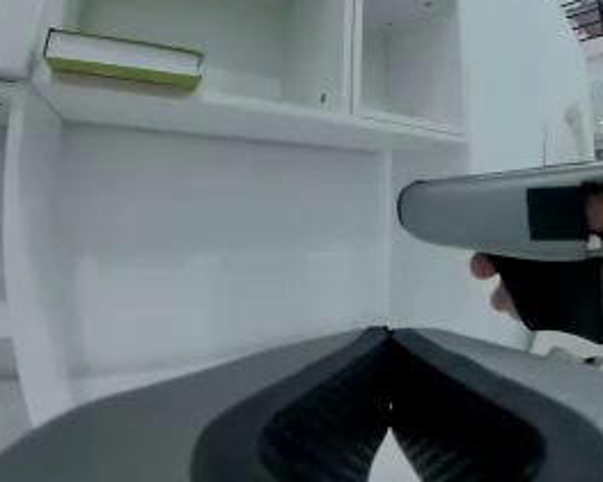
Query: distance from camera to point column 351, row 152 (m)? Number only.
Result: 0.761
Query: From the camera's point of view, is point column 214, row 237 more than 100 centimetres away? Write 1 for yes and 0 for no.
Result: 0
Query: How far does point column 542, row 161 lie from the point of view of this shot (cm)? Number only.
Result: 119.0
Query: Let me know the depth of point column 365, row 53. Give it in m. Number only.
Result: 0.730
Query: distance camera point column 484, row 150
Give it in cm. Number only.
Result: 97.6
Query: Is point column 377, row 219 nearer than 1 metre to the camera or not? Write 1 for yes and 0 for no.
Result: 1
